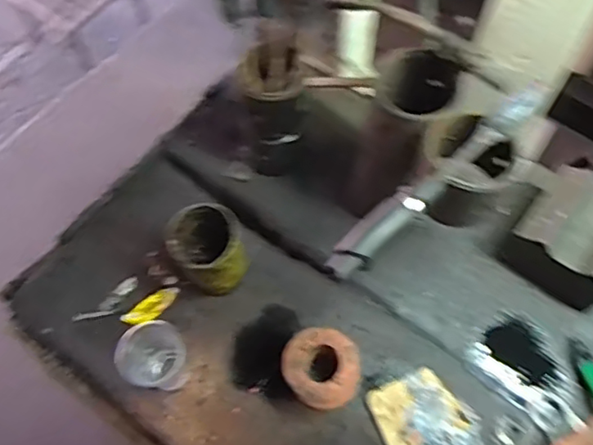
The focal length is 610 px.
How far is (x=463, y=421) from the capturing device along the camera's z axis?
0.688 metres

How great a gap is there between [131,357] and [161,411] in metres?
0.093

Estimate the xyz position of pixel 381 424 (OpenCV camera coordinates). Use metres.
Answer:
(0.096, 0.228, 0.694)

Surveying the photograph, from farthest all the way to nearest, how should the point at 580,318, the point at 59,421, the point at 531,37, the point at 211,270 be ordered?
the point at 59,421 > the point at 531,37 > the point at 580,318 > the point at 211,270

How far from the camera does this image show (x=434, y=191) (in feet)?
1.792

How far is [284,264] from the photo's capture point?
2.612 ft

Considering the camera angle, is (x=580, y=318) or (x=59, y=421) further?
(x=59, y=421)

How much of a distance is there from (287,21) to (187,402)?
44.5 centimetres

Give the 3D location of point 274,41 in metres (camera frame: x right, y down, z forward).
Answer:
(-0.025, -0.202, 0.685)

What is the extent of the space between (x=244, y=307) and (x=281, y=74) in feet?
0.941

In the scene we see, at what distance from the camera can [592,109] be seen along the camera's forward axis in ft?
3.571

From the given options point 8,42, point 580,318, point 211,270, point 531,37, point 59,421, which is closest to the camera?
point 211,270

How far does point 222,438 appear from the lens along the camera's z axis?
0.692m

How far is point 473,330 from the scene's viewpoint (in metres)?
0.746

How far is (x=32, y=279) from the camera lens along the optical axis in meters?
0.764

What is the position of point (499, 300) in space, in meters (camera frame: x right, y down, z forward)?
(0.253, 0.098, 0.767)

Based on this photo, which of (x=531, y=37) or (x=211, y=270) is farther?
(x=531, y=37)

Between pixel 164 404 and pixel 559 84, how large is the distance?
68.1 centimetres

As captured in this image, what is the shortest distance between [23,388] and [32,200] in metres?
0.512

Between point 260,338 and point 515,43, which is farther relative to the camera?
point 515,43

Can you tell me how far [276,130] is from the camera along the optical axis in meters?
0.765

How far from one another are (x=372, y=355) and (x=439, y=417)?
0.341 feet

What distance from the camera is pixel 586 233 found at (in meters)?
0.704
